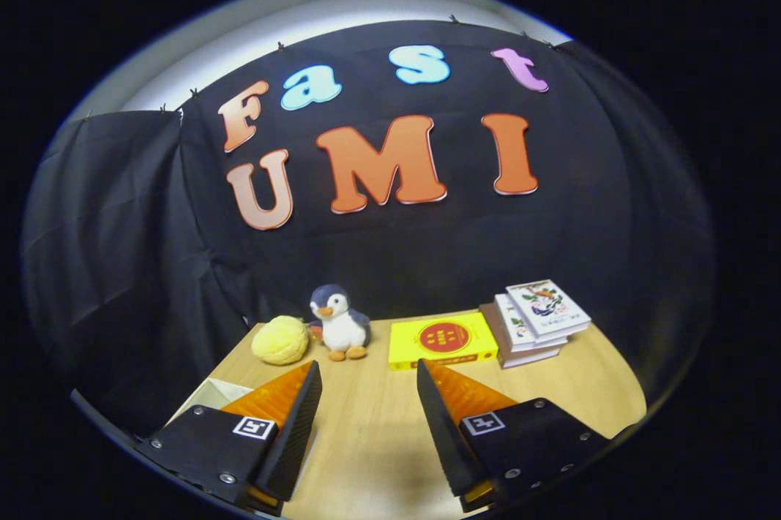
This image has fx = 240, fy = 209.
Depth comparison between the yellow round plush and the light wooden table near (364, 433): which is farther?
yellow round plush
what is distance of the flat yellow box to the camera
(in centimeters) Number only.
52.4
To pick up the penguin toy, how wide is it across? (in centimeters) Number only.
11.6
